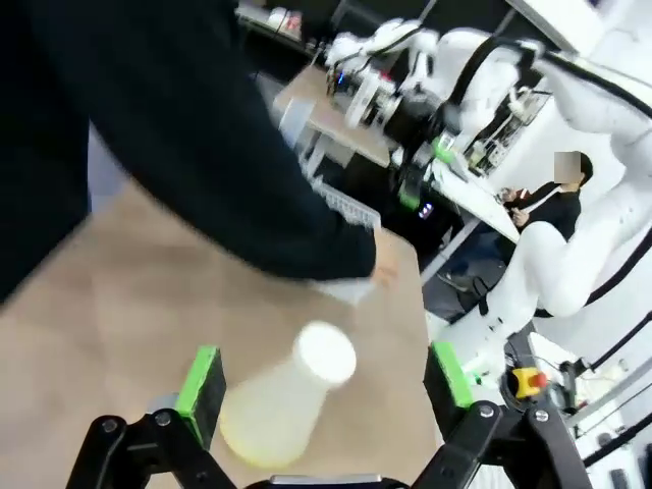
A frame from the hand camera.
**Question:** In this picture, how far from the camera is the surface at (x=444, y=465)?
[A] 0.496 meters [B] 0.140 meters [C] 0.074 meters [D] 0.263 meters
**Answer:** C

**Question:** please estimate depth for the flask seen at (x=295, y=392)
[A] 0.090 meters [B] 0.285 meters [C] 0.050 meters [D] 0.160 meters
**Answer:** B

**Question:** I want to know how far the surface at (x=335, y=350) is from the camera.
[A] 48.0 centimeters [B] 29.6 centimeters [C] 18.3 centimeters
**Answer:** B

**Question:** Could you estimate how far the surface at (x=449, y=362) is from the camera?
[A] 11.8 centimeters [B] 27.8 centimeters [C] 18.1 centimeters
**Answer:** A

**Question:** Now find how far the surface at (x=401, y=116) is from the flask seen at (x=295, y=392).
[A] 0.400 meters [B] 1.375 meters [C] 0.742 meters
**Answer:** A

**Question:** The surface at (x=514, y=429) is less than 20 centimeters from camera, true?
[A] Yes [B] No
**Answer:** A

